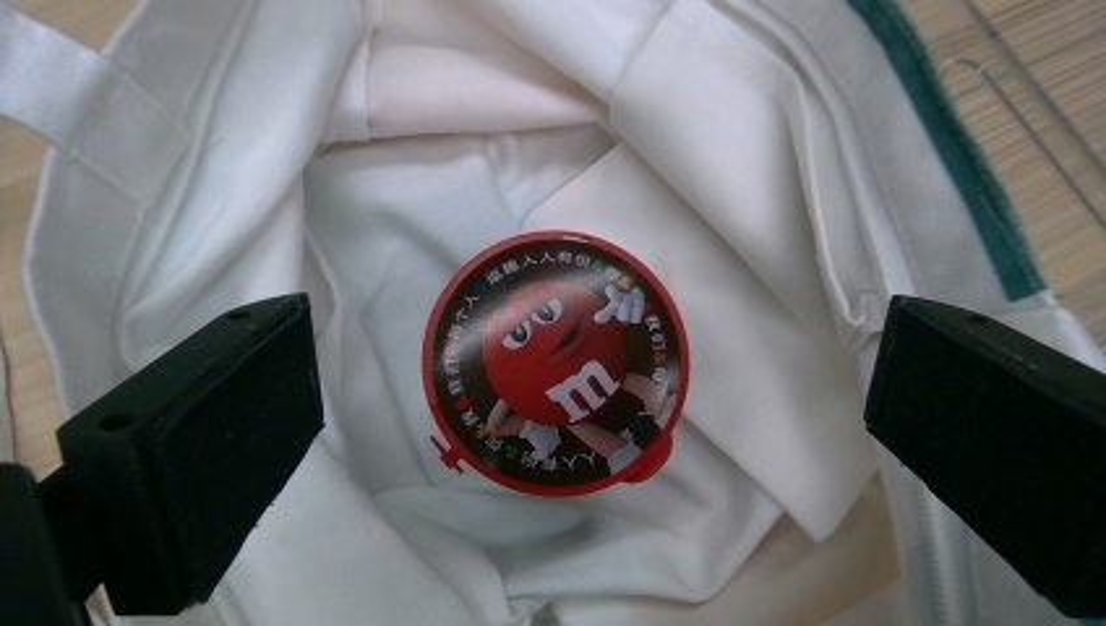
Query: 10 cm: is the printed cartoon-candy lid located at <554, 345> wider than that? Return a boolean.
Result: False
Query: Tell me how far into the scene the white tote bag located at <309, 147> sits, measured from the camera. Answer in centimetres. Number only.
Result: 17.9
